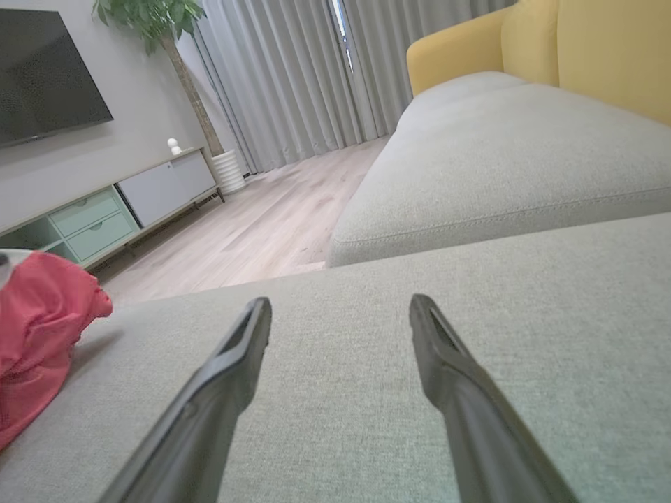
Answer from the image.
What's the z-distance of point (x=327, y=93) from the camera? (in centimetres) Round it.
approx. 342 cm
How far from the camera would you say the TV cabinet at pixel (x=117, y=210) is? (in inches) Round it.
approx. 83 in
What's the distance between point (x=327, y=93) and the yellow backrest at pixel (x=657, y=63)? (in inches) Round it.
approx. 123 in
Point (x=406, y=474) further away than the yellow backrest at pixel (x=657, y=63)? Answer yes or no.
no
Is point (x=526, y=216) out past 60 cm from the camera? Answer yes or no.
no
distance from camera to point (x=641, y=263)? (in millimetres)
approx. 220 mm
